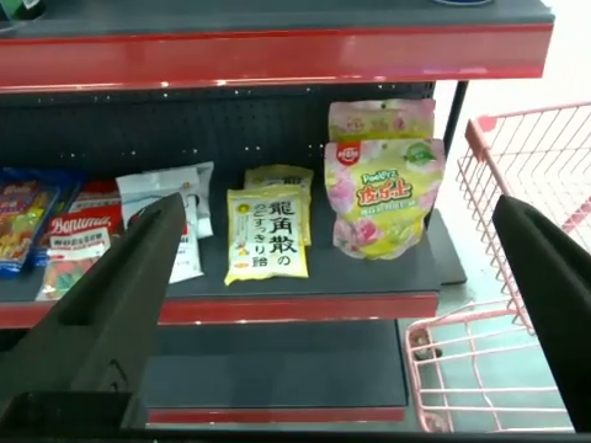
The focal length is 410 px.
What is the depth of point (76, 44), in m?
0.316
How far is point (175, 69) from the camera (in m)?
0.323
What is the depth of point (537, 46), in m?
0.320
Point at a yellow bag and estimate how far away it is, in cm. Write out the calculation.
Position in the image: (266, 234)
Edge pixels: (229, 236), (300, 232)
Size in pixels = √((300 - 229)² + (236 - 232)²) = 71 px
Physical size ≈ 11.9 cm
Distance = focal length · physical size / size in pixels = 410 · 11.9 / 71 = 68.7 cm
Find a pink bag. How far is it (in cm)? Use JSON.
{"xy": [385, 179], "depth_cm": 58.6}
